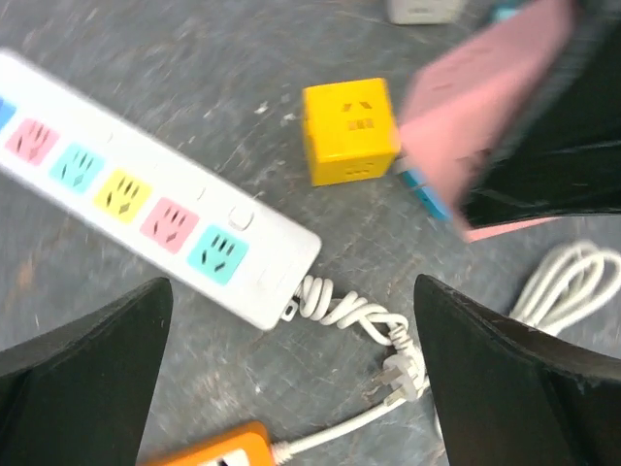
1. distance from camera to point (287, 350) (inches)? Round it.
The camera is 12 in from point (287, 350).
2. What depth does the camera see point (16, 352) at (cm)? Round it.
It's about 8 cm away.
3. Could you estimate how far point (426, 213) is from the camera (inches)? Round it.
14 in.
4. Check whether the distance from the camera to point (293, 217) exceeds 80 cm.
no
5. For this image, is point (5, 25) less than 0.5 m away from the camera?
yes
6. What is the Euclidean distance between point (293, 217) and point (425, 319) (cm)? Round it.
Estimated: 21 cm.
